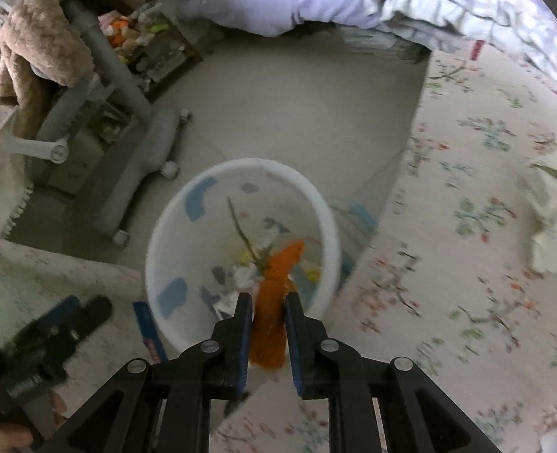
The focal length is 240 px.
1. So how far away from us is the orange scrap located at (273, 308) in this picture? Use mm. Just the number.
112
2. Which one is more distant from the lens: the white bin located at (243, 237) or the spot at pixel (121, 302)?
spot at pixel (121, 302)
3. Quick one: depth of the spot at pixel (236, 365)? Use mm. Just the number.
68
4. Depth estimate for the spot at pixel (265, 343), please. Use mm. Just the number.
109
